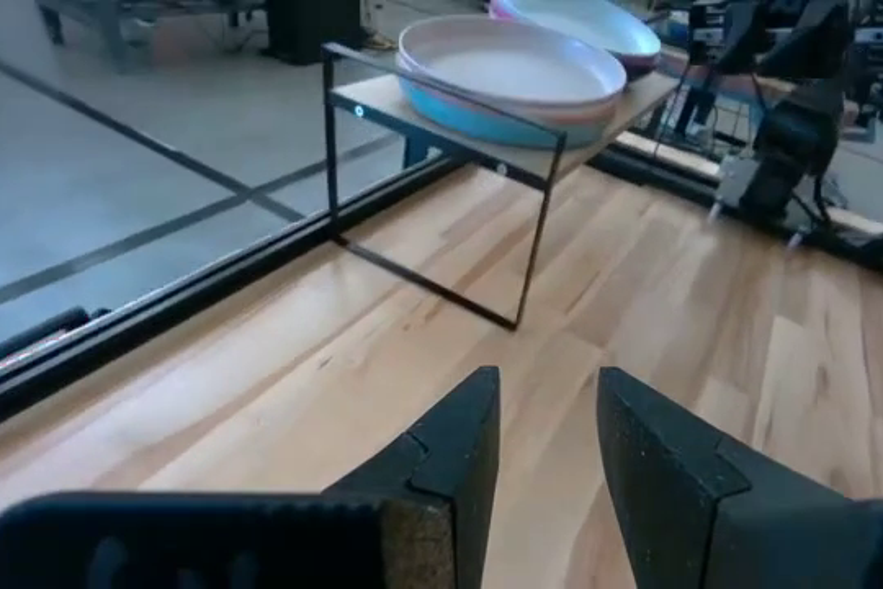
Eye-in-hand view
(1) Distance of the white plate @ x=506, y=59 from the gripper fingertips in centimetres?
Solution: around 42.7 cm
